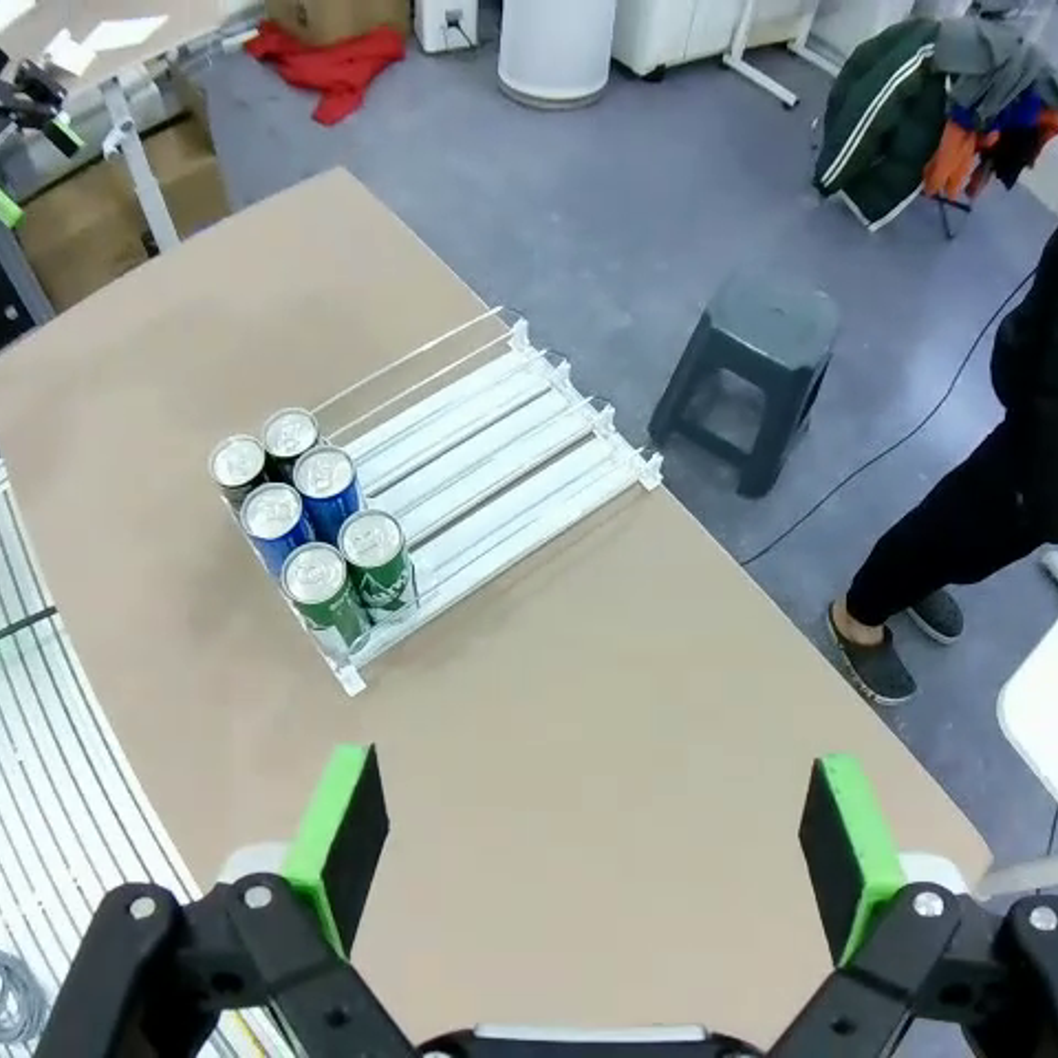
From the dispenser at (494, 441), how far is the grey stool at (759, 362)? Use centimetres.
It comes to 89.7 centimeters.
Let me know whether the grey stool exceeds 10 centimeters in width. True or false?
True.
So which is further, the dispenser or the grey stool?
That's the grey stool.
